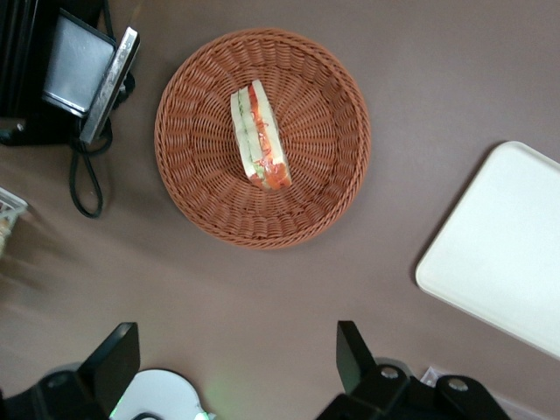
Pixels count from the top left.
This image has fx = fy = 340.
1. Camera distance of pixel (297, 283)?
It's about 56.7 centimeters away.
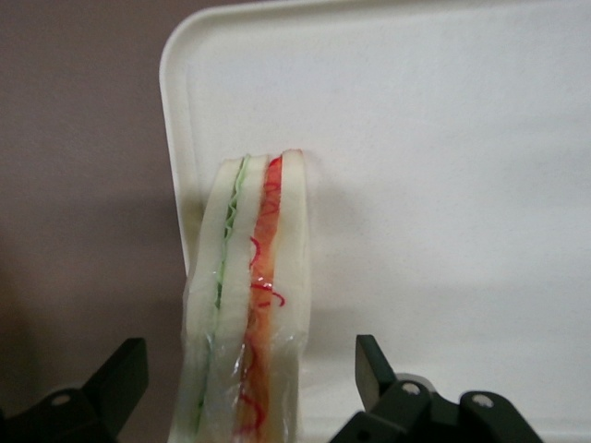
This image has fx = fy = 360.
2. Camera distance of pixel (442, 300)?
It's about 21.5 centimeters away.
